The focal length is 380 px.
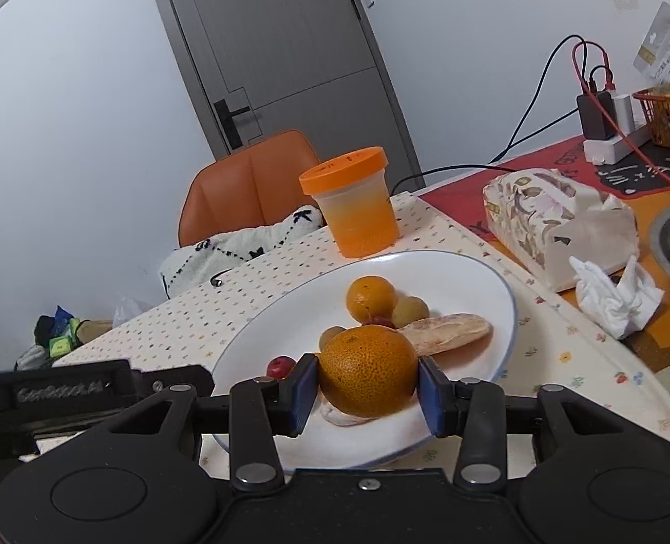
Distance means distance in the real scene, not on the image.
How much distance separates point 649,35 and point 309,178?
57.2 cm

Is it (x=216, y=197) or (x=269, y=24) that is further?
(x=269, y=24)

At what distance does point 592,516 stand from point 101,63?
2032 mm

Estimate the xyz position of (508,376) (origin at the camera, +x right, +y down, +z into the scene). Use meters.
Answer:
(0.099, 0.061, 0.200)

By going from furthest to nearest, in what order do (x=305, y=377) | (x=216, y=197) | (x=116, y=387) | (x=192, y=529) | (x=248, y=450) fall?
1. (x=216, y=197)
2. (x=116, y=387)
3. (x=305, y=377)
4. (x=248, y=450)
5. (x=192, y=529)

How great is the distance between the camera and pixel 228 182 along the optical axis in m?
1.012

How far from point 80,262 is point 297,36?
1.516 m

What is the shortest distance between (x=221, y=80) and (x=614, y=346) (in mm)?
1751

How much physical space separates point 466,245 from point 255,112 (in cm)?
150.7

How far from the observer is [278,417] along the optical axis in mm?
95

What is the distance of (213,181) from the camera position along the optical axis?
1021 mm

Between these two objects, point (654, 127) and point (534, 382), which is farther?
point (654, 127)

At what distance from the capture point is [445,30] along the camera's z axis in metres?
1.018

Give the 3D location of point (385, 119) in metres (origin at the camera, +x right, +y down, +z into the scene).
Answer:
(0.230, -0.726, 1.719)

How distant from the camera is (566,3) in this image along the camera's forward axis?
1.736ft

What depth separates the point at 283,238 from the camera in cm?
88.5

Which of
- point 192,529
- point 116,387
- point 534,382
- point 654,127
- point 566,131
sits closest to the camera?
point 192,529

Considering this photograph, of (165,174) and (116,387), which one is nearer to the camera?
(116,387)

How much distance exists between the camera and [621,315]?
16.7 centimetres

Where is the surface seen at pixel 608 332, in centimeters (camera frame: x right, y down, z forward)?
(15.6, 3.5, 17.8)

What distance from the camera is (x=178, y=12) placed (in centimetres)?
135.3

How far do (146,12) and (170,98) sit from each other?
48.0 cm

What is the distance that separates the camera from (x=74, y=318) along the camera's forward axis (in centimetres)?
164.2
